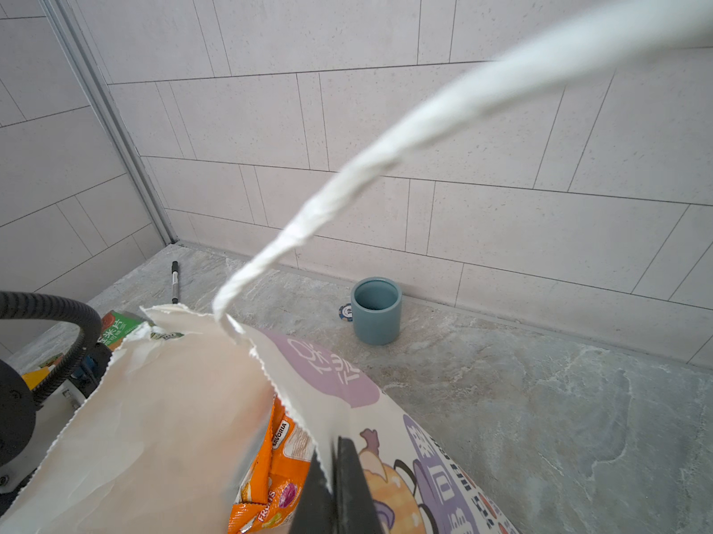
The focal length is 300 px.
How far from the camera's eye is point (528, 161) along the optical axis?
401 millimetres

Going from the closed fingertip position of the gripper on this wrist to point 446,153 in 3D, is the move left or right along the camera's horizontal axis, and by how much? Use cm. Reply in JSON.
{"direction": "right", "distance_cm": 12.8}

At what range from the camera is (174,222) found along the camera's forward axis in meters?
0.756

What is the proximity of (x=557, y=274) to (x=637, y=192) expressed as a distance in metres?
0.127

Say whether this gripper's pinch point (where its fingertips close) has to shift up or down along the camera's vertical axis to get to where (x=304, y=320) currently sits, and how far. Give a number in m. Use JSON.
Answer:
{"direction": "down", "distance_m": 0.033}

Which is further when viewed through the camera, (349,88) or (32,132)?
(32,132)

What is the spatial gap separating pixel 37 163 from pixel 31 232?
12.2cm

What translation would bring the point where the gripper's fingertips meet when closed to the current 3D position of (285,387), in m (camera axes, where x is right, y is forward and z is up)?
(-0.014, 0.001, 0.021)

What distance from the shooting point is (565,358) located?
1.453 feet

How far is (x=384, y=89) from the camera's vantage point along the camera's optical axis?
0.417m

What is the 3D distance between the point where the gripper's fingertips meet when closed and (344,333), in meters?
0.405

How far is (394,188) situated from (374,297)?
0.540 ft

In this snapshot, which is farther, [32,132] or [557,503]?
[32,132]

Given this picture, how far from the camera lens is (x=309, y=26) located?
1.349 ft

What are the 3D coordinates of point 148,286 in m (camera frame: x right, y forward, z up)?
(-0.448, 0.609, -0.040)

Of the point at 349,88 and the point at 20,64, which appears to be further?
the point at 20,64

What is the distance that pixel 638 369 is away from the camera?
1.399 ft

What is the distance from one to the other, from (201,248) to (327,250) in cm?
34.6

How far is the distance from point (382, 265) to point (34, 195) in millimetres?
674

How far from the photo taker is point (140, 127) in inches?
24.50

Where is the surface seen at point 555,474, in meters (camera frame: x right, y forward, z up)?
(0.214, 0.329, -0.211)

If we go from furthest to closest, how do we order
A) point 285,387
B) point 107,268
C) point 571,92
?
1. point 107,268
2. point 571,92
3. point 285,387

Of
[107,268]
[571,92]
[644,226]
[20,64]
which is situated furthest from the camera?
[107,268]

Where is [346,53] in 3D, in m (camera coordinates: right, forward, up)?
(-0.017, 0.411, 0.261)

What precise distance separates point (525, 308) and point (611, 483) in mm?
237

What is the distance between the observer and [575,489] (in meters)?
0.319

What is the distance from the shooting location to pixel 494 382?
41.6cm
